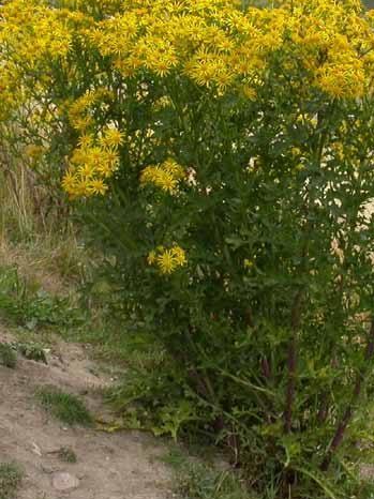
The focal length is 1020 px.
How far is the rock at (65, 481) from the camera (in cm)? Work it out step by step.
Edge pixels: (51, 481), (79, 481)
Actual size ≈ 10.3 cm
Size in the image = 79 - 51 = 28 px
Distance = focal length · actual size / size in the image = 1020 · 10.3 / 28 = 375.2 cm
